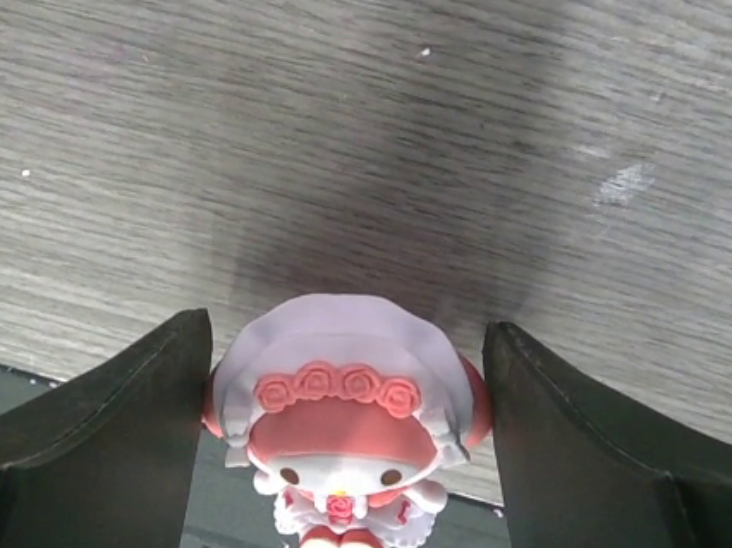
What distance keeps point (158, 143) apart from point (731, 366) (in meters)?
0.14

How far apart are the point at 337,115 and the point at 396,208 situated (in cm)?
2.3

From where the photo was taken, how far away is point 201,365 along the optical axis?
141 mm

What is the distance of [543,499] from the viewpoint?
10.3 cm

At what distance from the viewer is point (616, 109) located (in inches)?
5.06

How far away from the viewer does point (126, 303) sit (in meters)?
0.16

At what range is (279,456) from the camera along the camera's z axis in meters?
0.13

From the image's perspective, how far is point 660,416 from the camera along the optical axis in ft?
0.30

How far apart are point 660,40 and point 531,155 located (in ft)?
0.10

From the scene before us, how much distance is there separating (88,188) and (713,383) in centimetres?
14.9

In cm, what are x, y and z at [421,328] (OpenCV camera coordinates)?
(1.1, 1.0, 12.8)

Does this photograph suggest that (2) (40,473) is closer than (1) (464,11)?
Yes

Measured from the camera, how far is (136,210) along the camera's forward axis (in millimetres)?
151

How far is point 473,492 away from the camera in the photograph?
179 mm

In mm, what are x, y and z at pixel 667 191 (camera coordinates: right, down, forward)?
(61, -17, 135)

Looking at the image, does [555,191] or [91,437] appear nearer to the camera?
[91,437]

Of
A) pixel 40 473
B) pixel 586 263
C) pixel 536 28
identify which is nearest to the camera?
pixel 40 473

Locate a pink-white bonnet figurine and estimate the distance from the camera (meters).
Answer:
(347, 432), 0.122 meters
